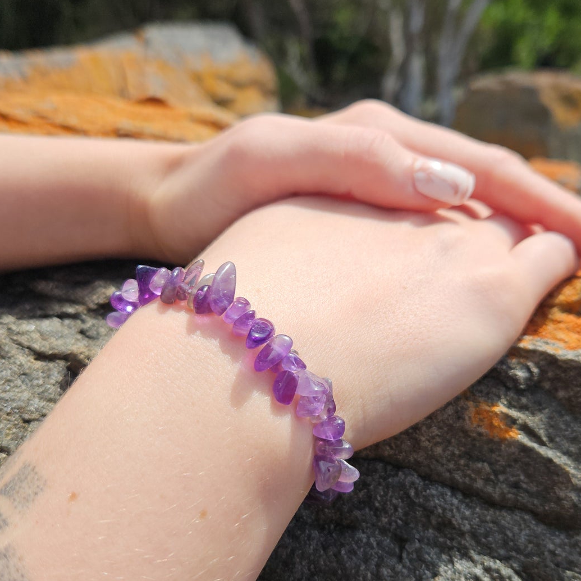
Size-wise, of the purple gemstone chip at 223,288 and the amethyst chip bracelet at 265,360, the bigger one is the amethyst chip bracelet.
The amethyst chip bracelet at 265,360 and the purple gemstone chip at 223,288 sit about 2 centimeters from each other.
